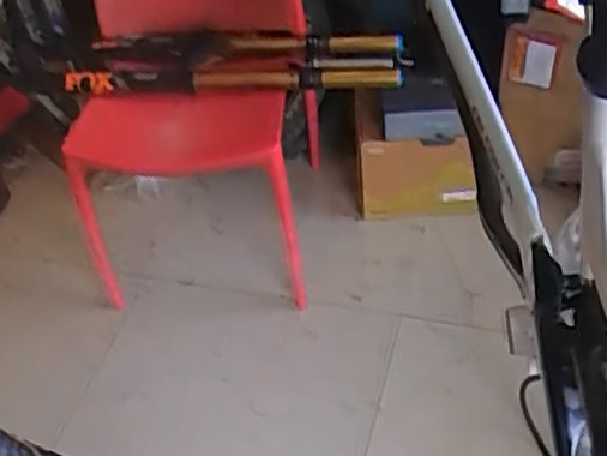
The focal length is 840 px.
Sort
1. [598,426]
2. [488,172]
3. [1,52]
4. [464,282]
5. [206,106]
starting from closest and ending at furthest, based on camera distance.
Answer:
[598,426]
[488,172]
[206,106]
[464,282]
[1,52]

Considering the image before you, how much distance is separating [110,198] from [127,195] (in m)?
0.040

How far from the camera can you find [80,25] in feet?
5.948

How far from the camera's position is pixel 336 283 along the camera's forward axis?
1824 millimetres

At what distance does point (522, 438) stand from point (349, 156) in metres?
0.799

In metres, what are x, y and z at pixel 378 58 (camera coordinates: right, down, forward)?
(0.143, -0.324, 1.590)

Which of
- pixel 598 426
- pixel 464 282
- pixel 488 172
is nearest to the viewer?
pixel 598 426

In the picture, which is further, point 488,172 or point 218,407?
point 218,407

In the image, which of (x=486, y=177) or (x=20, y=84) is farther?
(x=20, y=84)

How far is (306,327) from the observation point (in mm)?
1781

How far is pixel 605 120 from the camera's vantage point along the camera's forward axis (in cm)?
43.2

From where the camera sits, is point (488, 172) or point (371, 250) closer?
point (488, 172)

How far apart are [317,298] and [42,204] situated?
2.476 ft

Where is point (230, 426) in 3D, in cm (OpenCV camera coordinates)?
(-14.4, 39.6, 171.2)

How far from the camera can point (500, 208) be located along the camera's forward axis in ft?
2.520

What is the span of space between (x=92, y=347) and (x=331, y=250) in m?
0.553

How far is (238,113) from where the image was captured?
155.6 centimetres

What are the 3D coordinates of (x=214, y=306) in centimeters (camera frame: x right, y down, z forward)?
(-19.5, 17.2, 187.4)

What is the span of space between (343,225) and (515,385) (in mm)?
564

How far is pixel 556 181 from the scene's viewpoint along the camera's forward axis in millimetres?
1987

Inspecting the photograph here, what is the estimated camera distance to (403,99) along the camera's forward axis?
5.590 feet

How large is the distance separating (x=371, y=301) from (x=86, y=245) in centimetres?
65.2

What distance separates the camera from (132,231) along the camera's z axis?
6.545 ft
